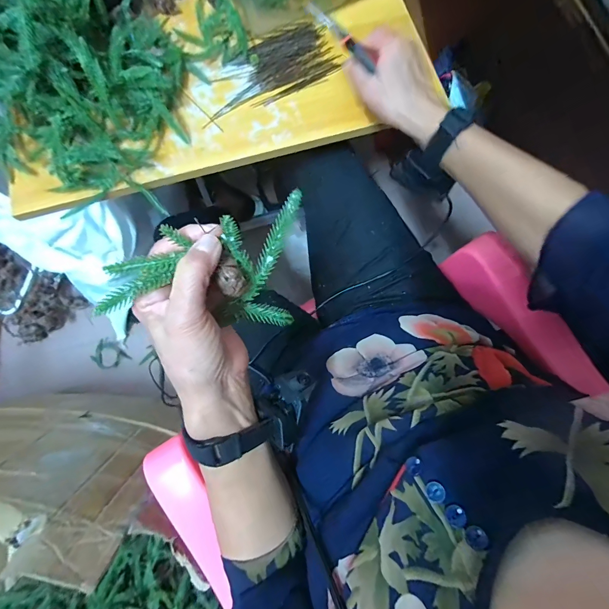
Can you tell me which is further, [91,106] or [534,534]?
[91,106]

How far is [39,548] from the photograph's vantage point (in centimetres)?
35.0

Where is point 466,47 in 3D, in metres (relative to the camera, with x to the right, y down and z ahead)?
(0.406, -0.644, 0.824)

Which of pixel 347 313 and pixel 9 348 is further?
pixel 9 348

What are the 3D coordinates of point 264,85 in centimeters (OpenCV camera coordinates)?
(-5.6, -30.8, 46.2)

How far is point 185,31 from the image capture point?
48.9 cm

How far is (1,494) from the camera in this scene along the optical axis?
0.399 metres

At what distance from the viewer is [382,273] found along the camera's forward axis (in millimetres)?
471

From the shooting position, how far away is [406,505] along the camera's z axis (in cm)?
21.1

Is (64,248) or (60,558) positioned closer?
(60,558)

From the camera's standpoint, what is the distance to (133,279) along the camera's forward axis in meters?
0.211

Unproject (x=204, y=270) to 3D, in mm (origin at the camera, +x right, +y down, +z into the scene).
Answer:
(-61, -21, 200)

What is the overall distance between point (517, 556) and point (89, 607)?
0.825 metres

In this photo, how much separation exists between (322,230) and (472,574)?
1.451 ft

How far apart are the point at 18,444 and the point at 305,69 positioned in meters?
0.695

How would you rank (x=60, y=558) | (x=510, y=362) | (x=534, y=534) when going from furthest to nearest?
(x=60, y=558) > (x=510, y=362) > (x=534, y=534)

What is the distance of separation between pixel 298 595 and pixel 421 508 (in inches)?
5.18

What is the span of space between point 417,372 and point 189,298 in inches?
8.48

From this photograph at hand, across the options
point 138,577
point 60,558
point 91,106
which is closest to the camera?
point 60,558

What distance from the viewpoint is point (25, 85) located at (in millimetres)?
397

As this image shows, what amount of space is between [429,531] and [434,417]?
8.1 cm

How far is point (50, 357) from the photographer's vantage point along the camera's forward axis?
0.829 metres

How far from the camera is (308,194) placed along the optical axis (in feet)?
1.736
